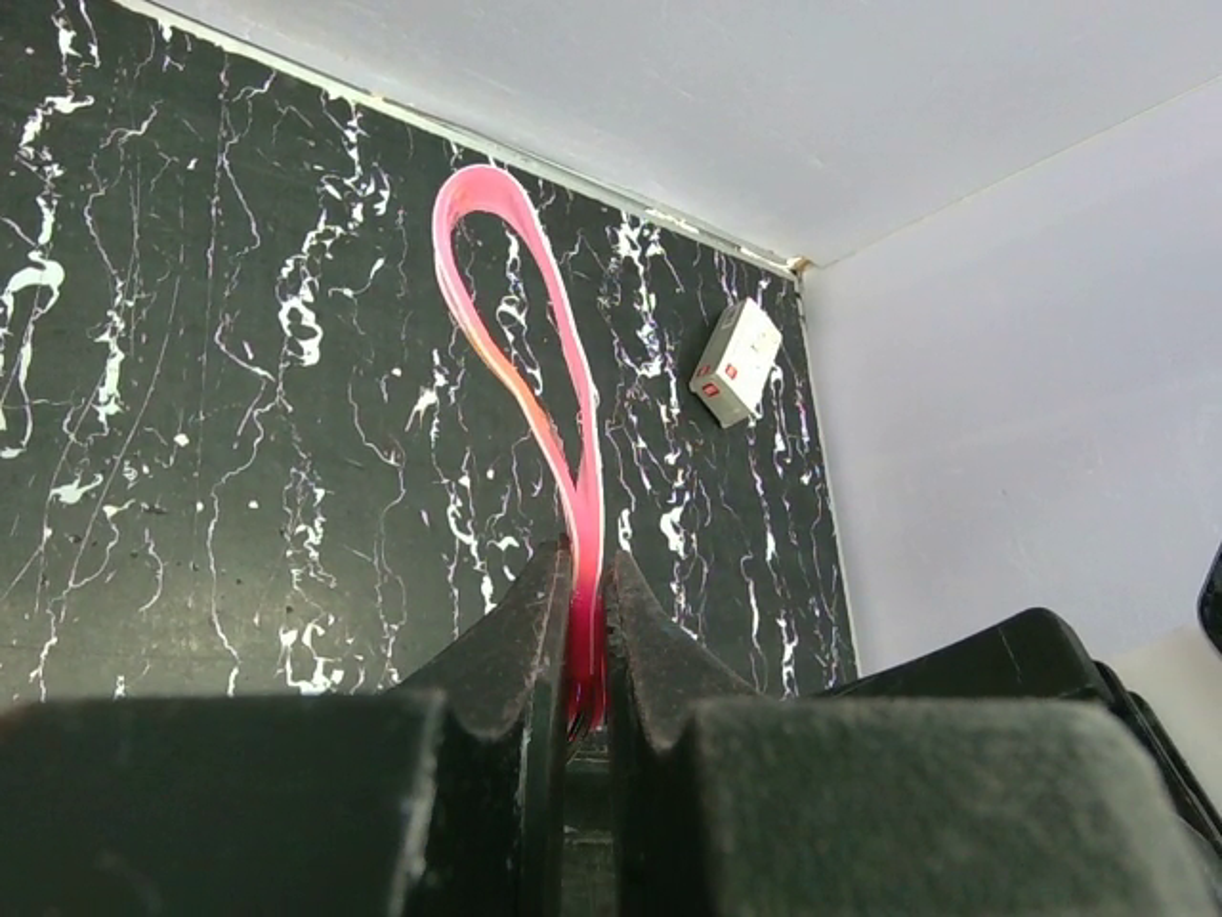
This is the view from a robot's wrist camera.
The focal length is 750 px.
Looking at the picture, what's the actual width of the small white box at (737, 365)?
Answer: 0.065 m
